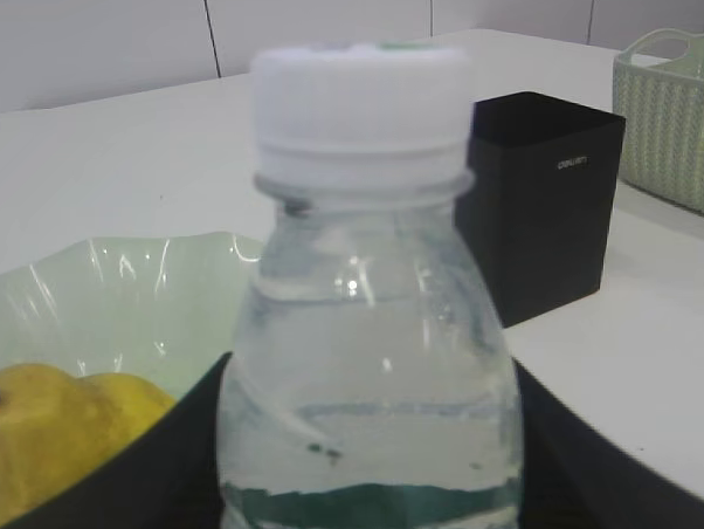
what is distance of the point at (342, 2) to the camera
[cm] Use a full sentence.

Relative to the camera, the point at (342, 2) sits at a depth of 93 centimeters.

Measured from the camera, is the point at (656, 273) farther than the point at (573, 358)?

Yes

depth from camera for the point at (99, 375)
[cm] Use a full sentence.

Along the camera's viewing axis, the point at (99, 375) is 20 centimeters out.

